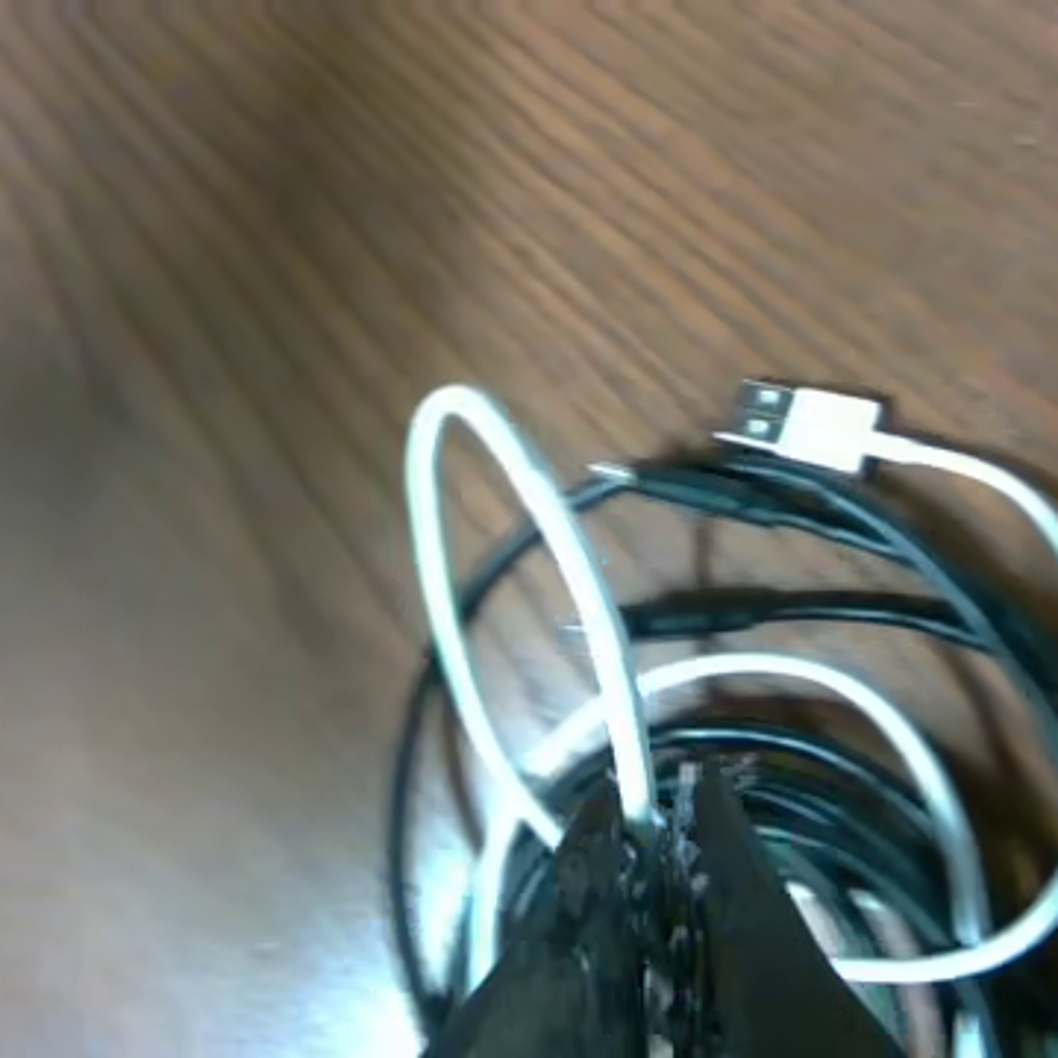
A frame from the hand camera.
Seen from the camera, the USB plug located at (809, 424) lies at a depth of 170 mm.
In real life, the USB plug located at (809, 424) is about 26 mm long.
